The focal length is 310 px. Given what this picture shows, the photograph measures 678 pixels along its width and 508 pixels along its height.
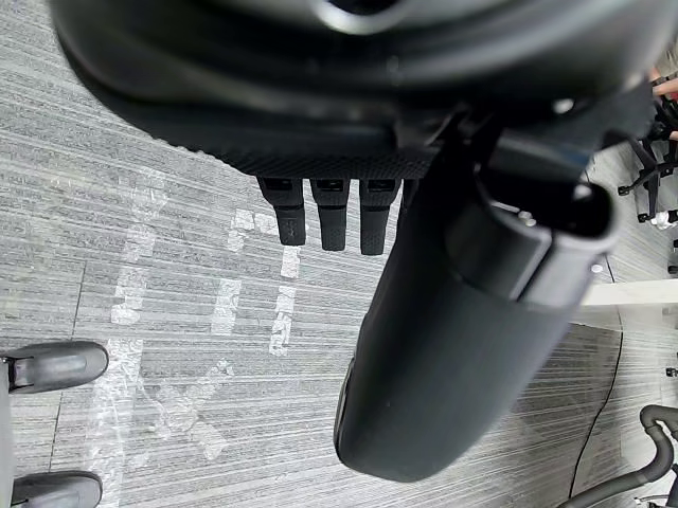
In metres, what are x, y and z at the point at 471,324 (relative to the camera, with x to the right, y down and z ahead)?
(0.018, 0.009, 0.049)

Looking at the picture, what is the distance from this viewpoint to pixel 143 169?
0.561 meters

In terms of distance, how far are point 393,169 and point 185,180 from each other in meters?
0.636

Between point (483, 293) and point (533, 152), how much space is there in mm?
21

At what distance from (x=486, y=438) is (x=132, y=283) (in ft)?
3.271

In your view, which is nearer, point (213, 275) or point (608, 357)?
point (213, 275)

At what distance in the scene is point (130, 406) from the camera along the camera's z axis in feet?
1.704

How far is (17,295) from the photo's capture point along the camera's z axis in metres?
0.454

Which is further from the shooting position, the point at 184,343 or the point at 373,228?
the point at 184,343

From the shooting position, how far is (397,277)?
0.181 feet

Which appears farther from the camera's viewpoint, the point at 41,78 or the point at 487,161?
the point at 41,78

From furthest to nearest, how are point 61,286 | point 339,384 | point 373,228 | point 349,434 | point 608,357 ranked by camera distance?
point 608,357 > point 339,384 > point 61,286 > point 373,228 > point 349,434

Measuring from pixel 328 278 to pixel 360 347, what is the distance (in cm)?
68.0

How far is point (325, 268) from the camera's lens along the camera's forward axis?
741mm

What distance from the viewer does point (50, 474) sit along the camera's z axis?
17.87 inches

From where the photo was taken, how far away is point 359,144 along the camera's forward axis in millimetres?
56

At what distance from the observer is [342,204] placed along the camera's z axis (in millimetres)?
150

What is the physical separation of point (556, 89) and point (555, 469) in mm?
1458

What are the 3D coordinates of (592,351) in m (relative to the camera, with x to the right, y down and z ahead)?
(1.009, 0.350, 1.346)

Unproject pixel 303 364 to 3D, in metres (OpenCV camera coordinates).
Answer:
(-0.111, 0.207, 0.687)

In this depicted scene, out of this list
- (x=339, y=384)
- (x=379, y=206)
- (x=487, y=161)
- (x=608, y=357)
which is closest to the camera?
(x=487, y=161)

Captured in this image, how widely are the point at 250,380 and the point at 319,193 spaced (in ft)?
1.932

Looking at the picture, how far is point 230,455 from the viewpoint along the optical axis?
592mm
